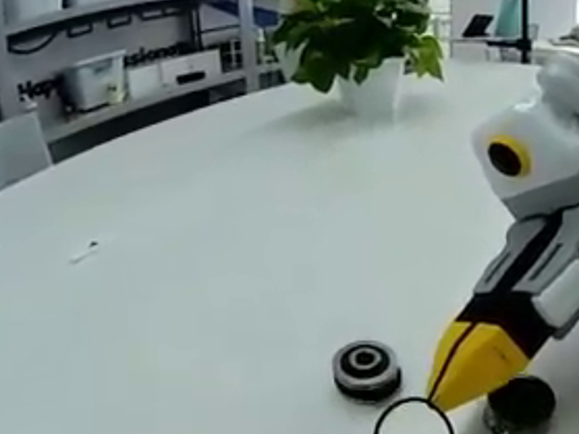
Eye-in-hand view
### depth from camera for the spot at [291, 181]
About 626 mm from the camera.

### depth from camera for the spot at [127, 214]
About 611 mm from the camera.

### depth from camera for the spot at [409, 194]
About 530 mm from the camera.

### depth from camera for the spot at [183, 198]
About 633 mm from the camera.

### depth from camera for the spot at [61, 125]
About 1971 mm from the camera.

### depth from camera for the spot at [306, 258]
About 425 mm from the camera.

